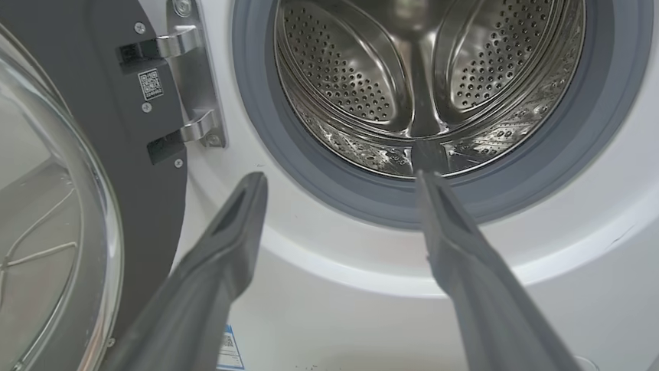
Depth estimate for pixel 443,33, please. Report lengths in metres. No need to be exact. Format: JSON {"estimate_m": 0.65}
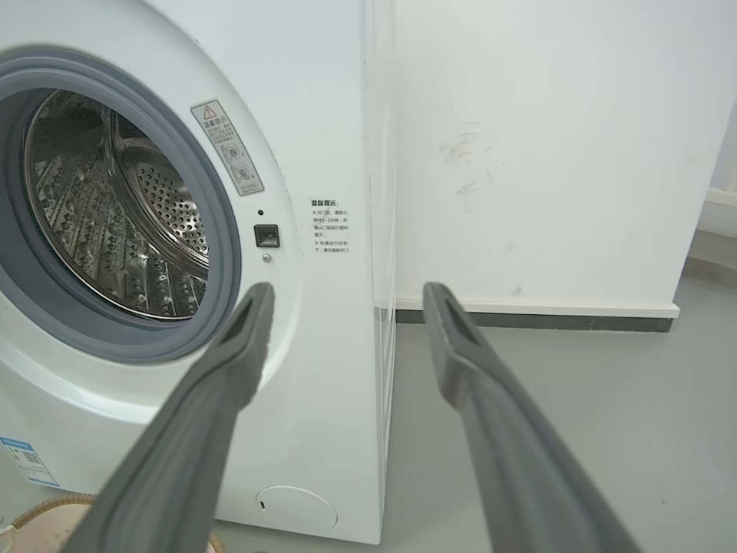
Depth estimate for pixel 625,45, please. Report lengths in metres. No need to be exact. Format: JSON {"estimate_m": 0.71}
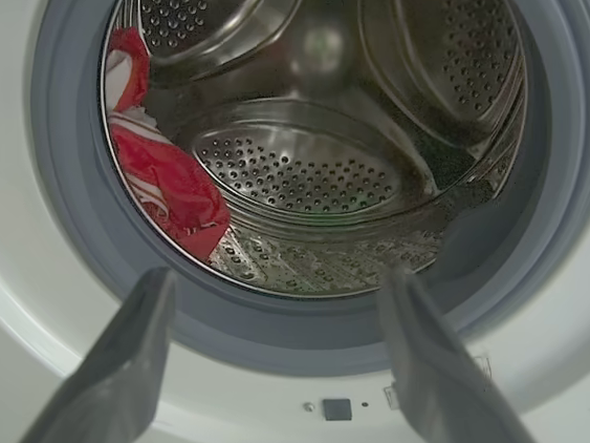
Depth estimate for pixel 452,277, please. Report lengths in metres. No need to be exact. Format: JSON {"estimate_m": 0.39}
